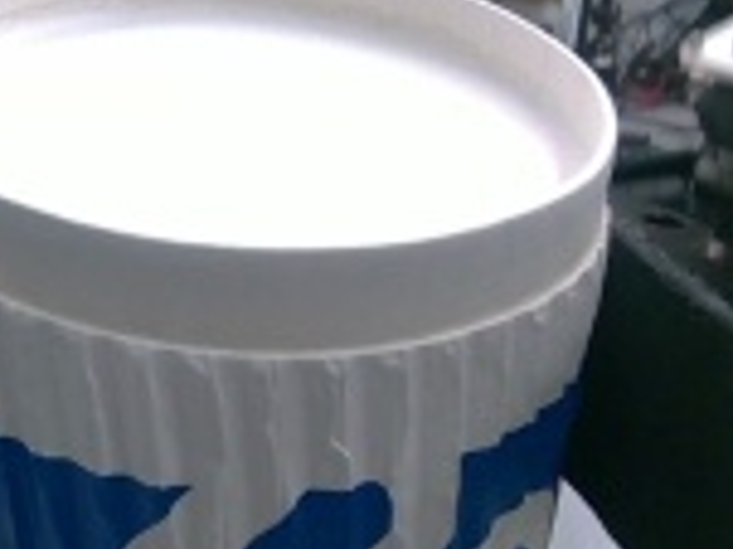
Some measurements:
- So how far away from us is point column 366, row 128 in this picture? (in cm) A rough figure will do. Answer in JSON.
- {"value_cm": 9}
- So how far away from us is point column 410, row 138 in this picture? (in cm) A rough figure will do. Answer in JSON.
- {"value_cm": 9}
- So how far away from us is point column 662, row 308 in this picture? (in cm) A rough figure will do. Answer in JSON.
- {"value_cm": 9}
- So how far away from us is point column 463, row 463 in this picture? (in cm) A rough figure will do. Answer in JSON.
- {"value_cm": 8}
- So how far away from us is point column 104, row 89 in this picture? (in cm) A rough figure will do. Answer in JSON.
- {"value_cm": 9}
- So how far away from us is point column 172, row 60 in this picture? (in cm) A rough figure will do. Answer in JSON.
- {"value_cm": 9}
